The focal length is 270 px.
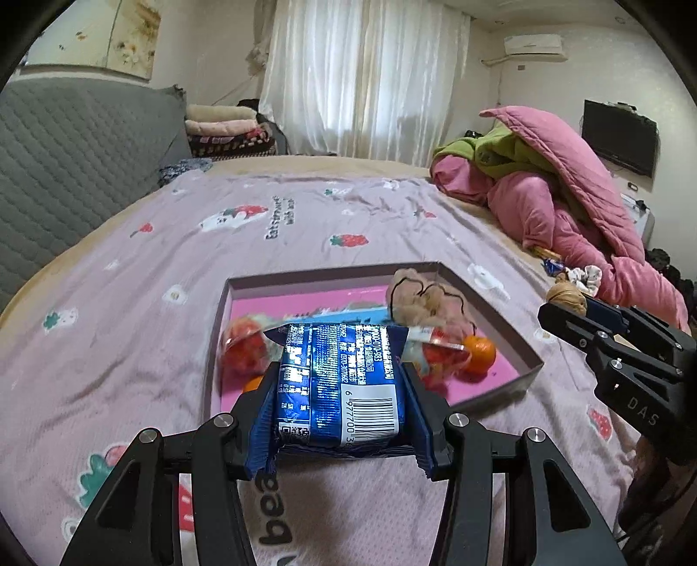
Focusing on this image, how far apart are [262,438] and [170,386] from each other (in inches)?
7.70

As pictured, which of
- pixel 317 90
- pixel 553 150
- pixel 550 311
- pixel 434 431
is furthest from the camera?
pixel 317 90

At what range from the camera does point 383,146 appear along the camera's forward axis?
2525mm

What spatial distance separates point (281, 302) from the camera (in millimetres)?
327

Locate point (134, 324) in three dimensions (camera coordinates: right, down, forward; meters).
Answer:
(-0.253, 0.031, 0.251)

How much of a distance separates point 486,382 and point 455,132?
3.267 m

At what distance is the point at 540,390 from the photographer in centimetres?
21.5

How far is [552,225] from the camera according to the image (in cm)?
50.6

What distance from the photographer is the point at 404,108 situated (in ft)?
7.520

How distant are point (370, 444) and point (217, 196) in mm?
769

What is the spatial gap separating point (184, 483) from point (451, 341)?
9.22 inches

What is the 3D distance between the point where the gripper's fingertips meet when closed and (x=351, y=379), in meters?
0.033

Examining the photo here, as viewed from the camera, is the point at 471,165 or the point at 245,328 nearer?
the point at 245,328

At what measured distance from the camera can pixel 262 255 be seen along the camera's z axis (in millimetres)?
423

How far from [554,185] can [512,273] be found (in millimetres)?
449

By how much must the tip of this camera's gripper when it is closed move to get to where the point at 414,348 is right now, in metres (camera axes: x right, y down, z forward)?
(0.055, 0.005, 0.074)

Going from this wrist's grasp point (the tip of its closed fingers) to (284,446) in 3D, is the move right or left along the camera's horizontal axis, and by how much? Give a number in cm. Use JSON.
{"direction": "left", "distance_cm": 2.1}

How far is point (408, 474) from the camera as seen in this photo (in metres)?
0.163

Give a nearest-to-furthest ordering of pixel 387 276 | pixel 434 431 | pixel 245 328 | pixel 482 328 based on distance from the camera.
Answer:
pixel 434 431 < pixel 245 328 < pixel 482 328 < pixel 387 276

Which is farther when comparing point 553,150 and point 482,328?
point 553,150

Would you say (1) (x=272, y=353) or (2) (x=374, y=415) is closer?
(2) (x=374, y=415)

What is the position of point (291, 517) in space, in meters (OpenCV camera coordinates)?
(-0.035, 0.146, 0.133)

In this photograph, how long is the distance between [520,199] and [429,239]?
0.334 metres

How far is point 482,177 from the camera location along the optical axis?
0.842 m

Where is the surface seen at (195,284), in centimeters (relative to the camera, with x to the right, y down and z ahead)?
(-20.7, -2.0, 33.3)

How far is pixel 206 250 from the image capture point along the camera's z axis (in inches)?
16.28

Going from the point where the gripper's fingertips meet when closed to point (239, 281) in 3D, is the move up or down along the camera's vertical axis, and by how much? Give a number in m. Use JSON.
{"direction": "up", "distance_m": 0.057}
